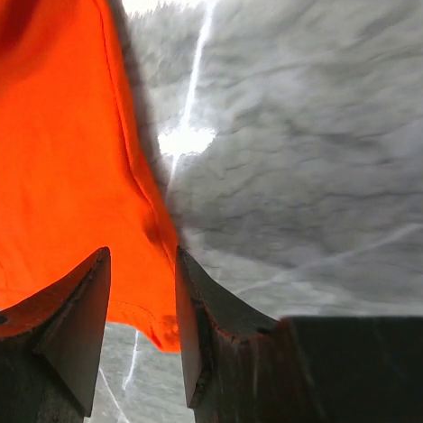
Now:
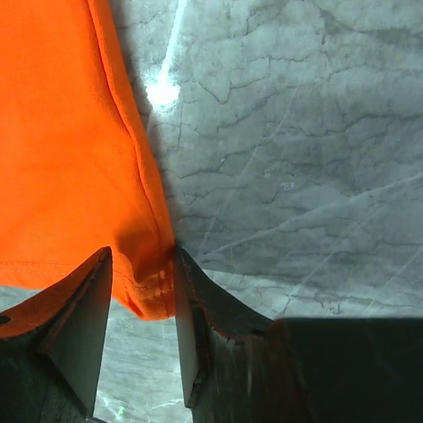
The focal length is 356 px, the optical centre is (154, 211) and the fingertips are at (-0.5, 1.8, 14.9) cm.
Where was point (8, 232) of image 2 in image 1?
[59, 268]
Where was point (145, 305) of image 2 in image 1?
[164, 338]
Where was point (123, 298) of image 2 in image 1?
[147, 331]
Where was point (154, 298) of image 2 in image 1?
[172, 333]
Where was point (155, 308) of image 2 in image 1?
[172, 342]
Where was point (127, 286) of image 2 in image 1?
[151, 321]
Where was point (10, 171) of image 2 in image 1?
[62, 222]
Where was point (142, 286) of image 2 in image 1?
[161, 321]
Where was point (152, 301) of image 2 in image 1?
[170, 336]
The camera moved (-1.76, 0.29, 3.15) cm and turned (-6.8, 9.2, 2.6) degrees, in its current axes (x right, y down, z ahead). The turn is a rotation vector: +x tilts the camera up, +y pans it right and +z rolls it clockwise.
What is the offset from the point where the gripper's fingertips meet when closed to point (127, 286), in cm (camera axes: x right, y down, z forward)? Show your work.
Same point in image 1: (151, 321)
Lens distortion: small
Corrected for the turn = (151, 321) rotated by (6.8, -9.2, -2.6) degrees = (98, 279)
Disparity in x = 98 - 127 = -29 px
Pixels from centre = 98 - 154 = -56 px
Depth = (focal length * move right - pixels from centre * move ahead) / disparity = (356 * (-1.76) - (-56) * 3.15) / (-29) = (-626.56 - (-176.4)) / (-29) = -450.16 / (-29) = 15.5 cm
Right of the camera = (x - centre x) * depth / focal length = (127 - 154) * 15.5 / 356 = -1.2 cm
Down from the camera = (y - centre y) * depth / focal length = (286 - 211) * 15.5 / 356 = 3.3 cm
Offset = (right, down, depth) - fingertips = (-1.2, 3.3, 15.5) - (-0.5, 1.8, 14.9) = (-0.7, 1.5, 0.6) cm
Would the fingertips close on that exact spot? maybe
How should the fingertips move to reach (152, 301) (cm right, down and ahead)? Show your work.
Same point in image 1: (170, 336)
Lens distortion: small
Corrected for the turn = (170, 336) rotated by (6.8, -9.2, -2.6) degrees = (118, 291)
Disparity in x = 118 - 152 = -34 px
Pixels from centre = 118 - 154 = -36 px
Depth = (focal length * move right - pixels from centre * move ahead) / disparity = (356 * (-1.76) - (-36) * 3.15) / (-34) = (-626.56 - (-113.4)) / (-34) = -513.16 / (-34) = 15.1 cm
Right of the camera = (x - centre x) * depth / focal length = (152 - 154) * 15.1 / 356 = -0.1 cm
Down from the camera = (y - centre y) * depth / focal length = (301 - 211) * 15.1 / 356 = 3.8 cm
Offset = (right, down, depth) - fingertips = (-0.1, 3.8, 15.1) - (-0.5, 1.8, 14.9) = (0.4, 2.0, 0.2) cm
Would the fingertips close on that exact spot? maybe
